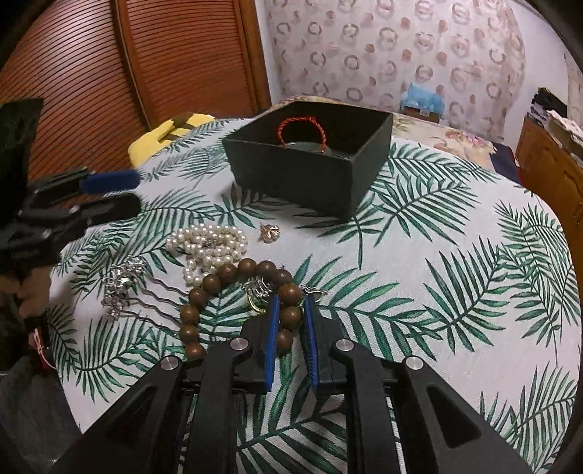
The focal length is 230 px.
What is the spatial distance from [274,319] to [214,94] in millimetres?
1227

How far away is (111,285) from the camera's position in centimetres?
14.8

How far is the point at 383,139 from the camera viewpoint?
0.187 meters

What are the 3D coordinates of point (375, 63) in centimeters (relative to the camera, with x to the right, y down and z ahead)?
(70.6, -148.2, 141.3)

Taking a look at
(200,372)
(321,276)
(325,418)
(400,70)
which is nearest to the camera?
(200,372)

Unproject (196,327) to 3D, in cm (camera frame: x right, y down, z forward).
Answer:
(-6.2, 5.9, 13.0)

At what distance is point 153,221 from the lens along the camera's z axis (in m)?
0.220

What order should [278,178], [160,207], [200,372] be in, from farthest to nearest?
[160,207] → [278,178] → [200,372]

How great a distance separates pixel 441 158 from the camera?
9.02 inches

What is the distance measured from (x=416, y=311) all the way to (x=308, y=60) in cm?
228.4

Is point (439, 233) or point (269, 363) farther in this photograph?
point (439, 233)

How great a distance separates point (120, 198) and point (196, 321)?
0.317 feet

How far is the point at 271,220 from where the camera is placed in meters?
0.192

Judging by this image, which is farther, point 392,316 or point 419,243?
point 419,243

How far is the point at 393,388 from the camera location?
2.42 inches

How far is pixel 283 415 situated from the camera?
9.3 cm

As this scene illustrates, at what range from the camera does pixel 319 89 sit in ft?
6.013

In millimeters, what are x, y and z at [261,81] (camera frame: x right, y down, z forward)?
(-197, -1018, 1219)

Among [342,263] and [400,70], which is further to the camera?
[400,70]

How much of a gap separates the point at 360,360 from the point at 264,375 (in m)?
0.033

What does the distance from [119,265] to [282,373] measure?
7.45 inches

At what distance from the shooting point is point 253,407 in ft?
0.319

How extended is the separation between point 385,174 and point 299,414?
225 mm
